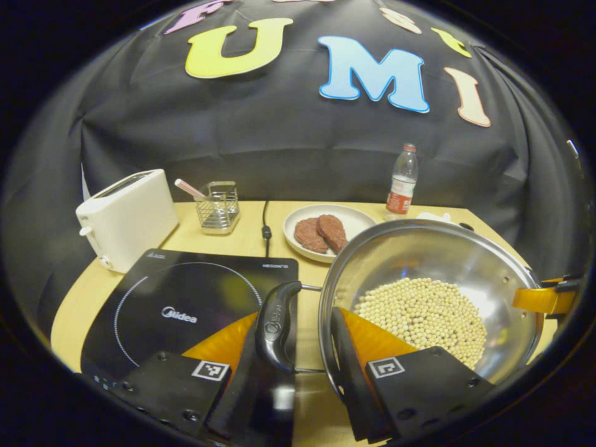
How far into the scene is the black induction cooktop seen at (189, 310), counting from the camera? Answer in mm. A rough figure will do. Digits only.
197
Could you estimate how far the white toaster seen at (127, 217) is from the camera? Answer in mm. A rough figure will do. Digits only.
277
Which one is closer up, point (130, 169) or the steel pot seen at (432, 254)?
steel pot seen at (432, 254)
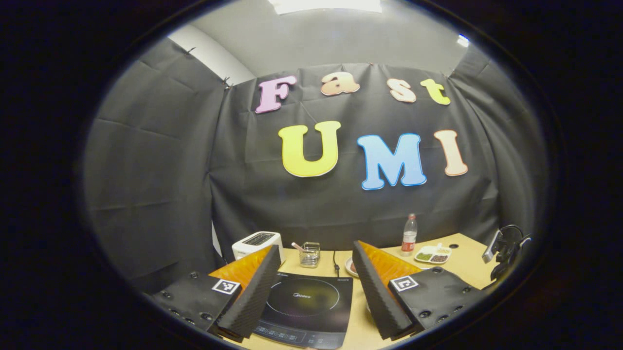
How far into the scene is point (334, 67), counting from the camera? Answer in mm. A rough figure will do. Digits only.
901
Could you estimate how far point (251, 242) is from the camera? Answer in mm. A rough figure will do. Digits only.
531
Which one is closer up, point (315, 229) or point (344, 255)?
point (344, 255)
